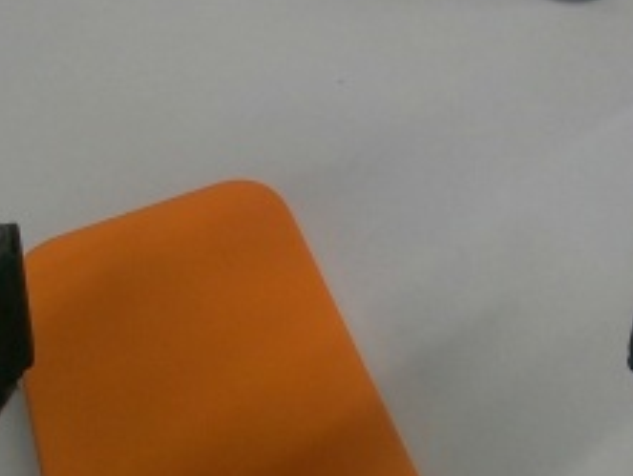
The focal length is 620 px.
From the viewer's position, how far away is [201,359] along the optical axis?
14.7 cm

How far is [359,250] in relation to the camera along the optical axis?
17.7 centimetres

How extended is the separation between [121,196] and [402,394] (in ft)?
0.32

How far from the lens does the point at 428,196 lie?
0.19 m

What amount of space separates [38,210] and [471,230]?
126mm

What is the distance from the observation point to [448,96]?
0.20 m

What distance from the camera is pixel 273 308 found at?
0.15 meters

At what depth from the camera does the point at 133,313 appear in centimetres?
15.0

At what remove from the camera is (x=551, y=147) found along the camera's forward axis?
0.20 metres

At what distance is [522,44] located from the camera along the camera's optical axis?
0.21 meters

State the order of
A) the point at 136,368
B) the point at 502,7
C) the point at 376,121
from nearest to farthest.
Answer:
the point at 136,368 → the point at 376,121 → the point at 502,7

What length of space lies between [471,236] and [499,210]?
1.3cm

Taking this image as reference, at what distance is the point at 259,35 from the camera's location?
0.21 meters

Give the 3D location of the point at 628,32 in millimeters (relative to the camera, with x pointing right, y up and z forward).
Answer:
(109, 72, 221)

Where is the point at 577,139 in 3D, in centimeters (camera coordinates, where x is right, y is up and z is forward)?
(8.2, 3.1, 19.9)

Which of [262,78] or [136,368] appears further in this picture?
[262,78]

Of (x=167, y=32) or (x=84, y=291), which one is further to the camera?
(x=167, y=32)

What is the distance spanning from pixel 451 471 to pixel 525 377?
0.103ft

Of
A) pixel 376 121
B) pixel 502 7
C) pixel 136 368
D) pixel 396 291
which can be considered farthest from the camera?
pixel 502 7

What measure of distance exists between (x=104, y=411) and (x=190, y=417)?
0.02 meters

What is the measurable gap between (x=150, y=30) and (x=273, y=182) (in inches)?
2.95

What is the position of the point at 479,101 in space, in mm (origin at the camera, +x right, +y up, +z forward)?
(53, 44, 204)

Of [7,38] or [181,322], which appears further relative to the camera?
[7,38]
